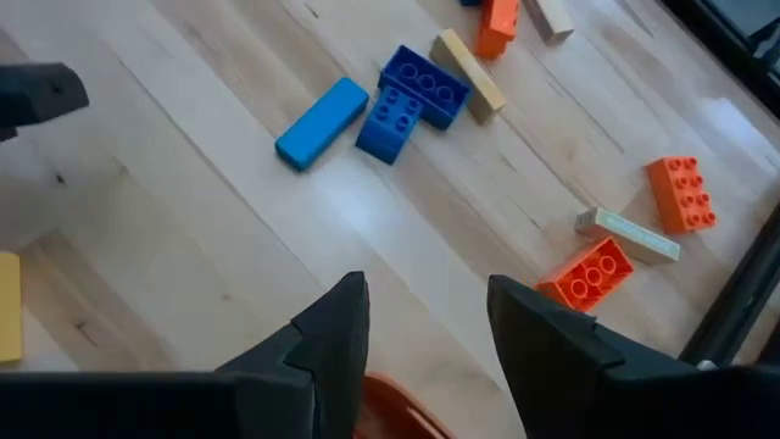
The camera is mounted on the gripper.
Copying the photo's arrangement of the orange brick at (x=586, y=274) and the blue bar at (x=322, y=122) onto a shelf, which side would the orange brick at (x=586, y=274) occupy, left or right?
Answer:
Right.
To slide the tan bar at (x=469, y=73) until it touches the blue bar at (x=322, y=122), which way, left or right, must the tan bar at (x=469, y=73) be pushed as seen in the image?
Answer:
Left.
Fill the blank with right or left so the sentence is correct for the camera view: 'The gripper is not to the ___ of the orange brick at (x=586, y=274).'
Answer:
Right.
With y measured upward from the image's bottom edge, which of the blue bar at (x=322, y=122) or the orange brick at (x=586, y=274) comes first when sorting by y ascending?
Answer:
The orange brick.
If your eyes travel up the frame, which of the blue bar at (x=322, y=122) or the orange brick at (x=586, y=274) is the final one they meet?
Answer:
The blue bar.
